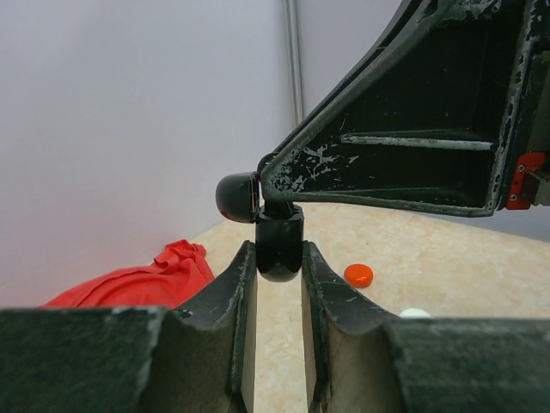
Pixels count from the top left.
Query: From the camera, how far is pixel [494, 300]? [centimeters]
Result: 50.5 centimeters
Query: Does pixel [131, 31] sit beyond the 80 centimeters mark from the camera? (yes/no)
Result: no
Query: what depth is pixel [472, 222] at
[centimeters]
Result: 73.2 centimeters
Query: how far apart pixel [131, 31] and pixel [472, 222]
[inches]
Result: 30.4 inches
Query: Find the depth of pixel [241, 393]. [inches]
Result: 3.0 inches
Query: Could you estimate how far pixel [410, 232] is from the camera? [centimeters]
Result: 70.1 centimeters
